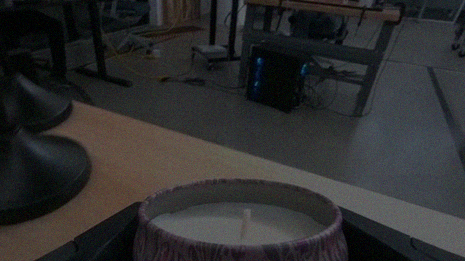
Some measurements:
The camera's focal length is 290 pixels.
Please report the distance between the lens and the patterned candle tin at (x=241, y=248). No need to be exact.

65 millimetres

